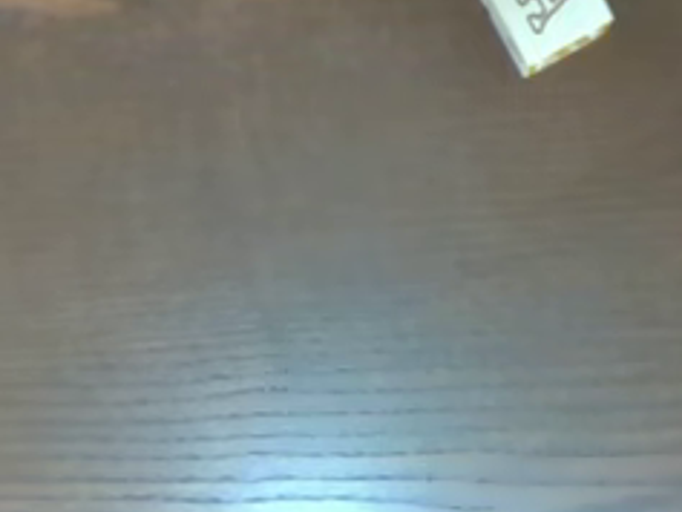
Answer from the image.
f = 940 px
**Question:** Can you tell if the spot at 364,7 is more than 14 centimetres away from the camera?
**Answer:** Yep

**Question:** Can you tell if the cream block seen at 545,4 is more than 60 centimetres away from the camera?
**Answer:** Nope

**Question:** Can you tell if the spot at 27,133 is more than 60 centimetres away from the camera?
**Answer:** Nope

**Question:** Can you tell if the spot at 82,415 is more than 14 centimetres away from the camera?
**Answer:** Yep

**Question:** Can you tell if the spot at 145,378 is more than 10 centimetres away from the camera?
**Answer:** Yep

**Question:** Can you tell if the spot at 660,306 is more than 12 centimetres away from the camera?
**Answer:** Yep

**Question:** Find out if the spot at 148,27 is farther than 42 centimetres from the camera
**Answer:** Nope

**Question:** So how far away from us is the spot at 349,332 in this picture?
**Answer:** 31.6 centimetres

